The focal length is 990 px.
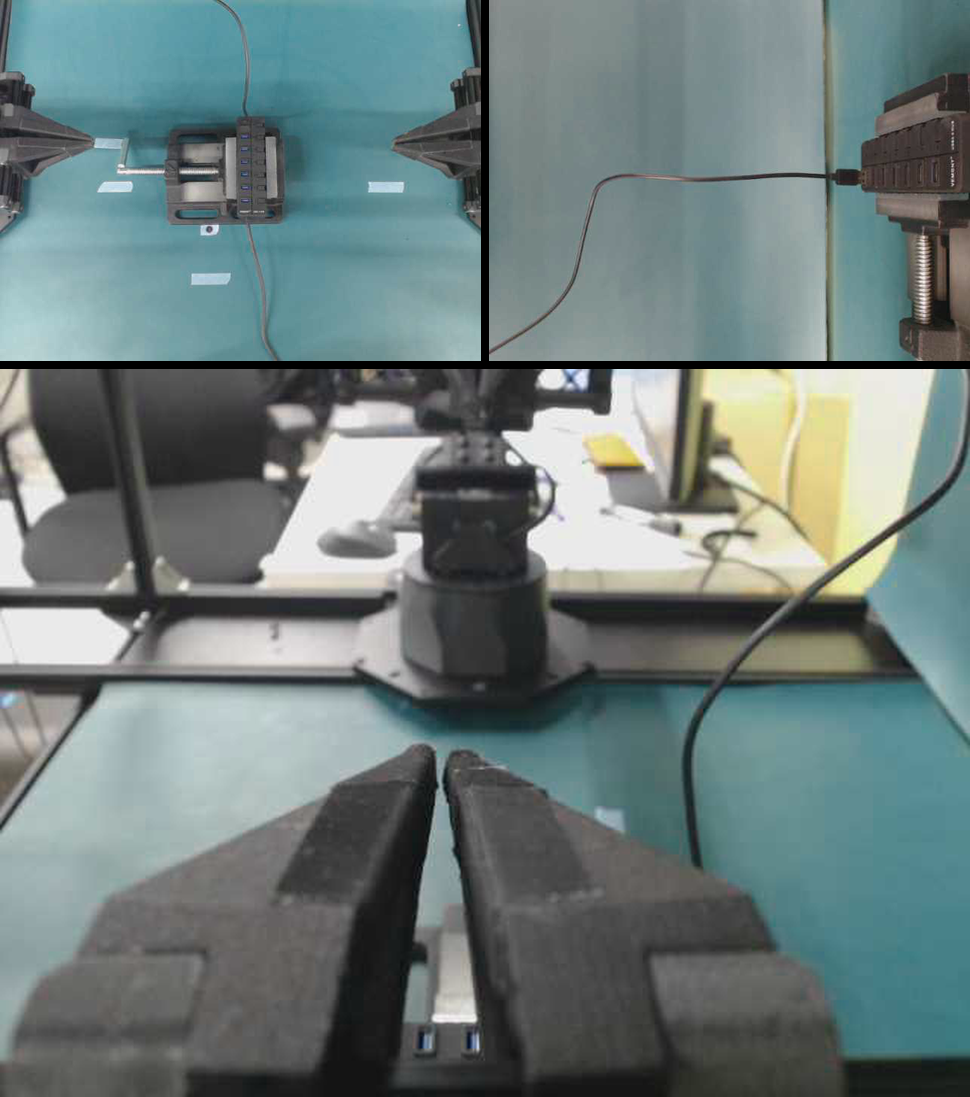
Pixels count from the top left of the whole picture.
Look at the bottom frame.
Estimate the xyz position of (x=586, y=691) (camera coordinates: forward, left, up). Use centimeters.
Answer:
(81.3, -8.8, 4.4)

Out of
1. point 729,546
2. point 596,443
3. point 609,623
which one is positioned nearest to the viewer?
point 609,623

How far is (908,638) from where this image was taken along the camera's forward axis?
2.831ft

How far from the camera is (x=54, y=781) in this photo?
0.681m

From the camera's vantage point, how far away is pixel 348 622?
92.4cm

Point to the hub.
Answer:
(448, 1037)

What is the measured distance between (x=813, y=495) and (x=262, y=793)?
1362 mm

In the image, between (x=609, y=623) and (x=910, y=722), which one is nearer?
(x=910, y=722)

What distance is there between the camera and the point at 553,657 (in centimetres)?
81.7

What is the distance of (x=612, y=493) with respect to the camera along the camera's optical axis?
1.317 meters

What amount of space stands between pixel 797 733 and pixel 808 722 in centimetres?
2.2

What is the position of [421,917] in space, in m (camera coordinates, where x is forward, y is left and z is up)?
(0.571, 0.034, -0.100)

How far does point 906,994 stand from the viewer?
0.527 metres

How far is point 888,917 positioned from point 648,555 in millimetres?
623

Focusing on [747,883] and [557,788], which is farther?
[557,788]

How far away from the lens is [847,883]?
60.6 centimetres

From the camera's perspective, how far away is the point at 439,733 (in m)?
0.751

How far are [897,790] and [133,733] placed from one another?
560 mm
